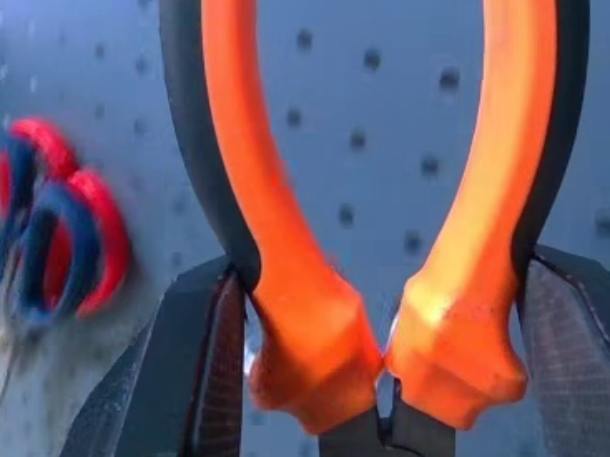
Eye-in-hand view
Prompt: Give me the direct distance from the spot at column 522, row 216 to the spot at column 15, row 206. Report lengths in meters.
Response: The distance is about 0.235 meters.

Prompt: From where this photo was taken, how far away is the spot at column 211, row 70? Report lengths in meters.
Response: Approximately 0.078 meters.

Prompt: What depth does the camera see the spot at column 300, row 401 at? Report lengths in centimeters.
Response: Estimated at 9.3 centimeters.

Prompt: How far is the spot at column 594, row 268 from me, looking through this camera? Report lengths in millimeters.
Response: Its depth is about 86 millimeters.

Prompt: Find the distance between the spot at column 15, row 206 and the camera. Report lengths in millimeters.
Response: Somewhere near 270 millimeters.

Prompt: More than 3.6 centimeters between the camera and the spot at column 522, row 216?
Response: yes

